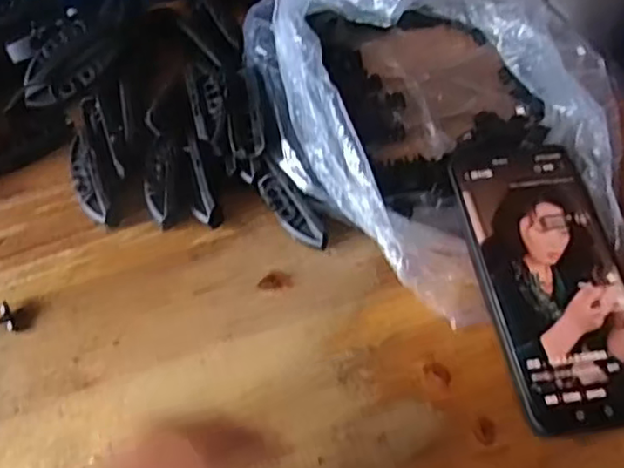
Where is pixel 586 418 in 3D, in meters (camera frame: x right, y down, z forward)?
(0.136, 0.092, 0.342)

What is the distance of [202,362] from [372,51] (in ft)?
0.898

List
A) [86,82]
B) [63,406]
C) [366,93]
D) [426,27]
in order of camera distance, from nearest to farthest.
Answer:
[63,406]
[86,82]
[366,93]
[426,27]

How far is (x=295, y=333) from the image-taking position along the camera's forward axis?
0.359m

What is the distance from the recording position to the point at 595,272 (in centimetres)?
37.8

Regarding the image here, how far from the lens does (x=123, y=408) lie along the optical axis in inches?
12.82

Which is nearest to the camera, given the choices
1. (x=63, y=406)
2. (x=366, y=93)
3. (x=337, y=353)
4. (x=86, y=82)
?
(x=63, y=406)

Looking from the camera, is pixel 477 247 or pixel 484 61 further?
pixel 484 61

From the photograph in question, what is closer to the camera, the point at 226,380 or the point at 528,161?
the point at 226,380

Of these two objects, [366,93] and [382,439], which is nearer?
[382,439]

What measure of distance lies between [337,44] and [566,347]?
0.260 metres

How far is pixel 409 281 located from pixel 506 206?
0.262 ft

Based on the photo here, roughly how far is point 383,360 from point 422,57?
247mm

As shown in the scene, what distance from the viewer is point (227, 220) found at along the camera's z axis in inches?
15.64

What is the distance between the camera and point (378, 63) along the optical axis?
477mm

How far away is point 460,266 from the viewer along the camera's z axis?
0.382m

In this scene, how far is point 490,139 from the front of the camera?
434mm

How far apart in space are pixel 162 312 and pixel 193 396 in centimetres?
5.2

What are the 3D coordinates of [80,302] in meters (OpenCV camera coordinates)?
(-0.134, 0.040, 0.352)

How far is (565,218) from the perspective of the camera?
15.45 inches

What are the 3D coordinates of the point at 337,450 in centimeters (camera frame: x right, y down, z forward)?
(1.2, 10.9, 32.6)

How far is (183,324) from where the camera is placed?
1.153 feet

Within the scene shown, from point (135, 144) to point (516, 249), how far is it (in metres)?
0.237
